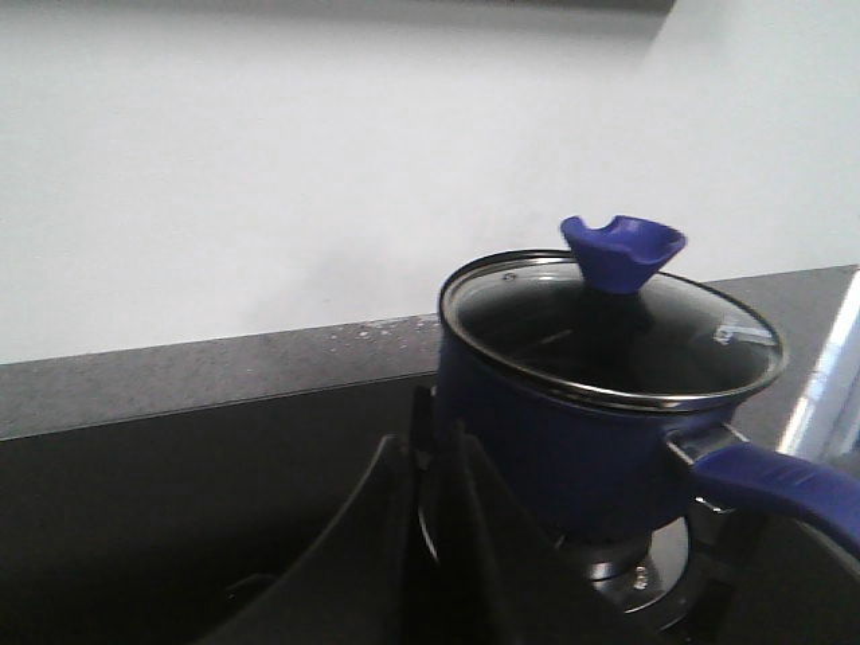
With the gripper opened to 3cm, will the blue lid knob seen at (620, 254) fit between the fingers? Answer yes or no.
no

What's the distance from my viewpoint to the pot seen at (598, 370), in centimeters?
~29.0cm

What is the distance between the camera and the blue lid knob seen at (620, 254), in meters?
~0.300m

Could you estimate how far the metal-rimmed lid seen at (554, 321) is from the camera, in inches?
~12.9in

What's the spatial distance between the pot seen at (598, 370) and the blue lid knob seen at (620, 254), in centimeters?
~5.3cm

